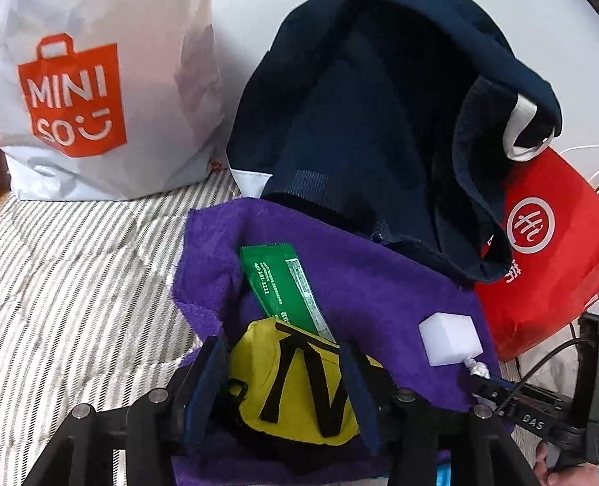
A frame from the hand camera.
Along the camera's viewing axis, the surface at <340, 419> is 145mm out.
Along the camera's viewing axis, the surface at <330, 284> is 252mm out.
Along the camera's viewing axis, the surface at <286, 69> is 236mm out.
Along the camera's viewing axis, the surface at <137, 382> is 132mm out.
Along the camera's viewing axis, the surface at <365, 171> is 298mm out.
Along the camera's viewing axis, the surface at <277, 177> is 240mm out.
